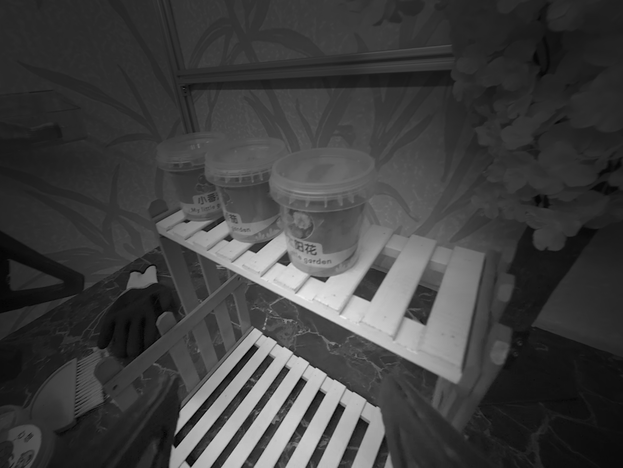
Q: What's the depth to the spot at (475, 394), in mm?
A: 138
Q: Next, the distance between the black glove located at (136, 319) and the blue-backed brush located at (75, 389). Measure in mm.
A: 130
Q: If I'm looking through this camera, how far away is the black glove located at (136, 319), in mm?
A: 472
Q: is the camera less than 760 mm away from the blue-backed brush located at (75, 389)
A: yes
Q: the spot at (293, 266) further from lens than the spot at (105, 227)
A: no
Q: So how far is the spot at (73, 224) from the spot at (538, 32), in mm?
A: 855
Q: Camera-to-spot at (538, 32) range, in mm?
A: 249
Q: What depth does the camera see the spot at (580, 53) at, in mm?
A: 231
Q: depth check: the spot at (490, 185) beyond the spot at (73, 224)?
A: no
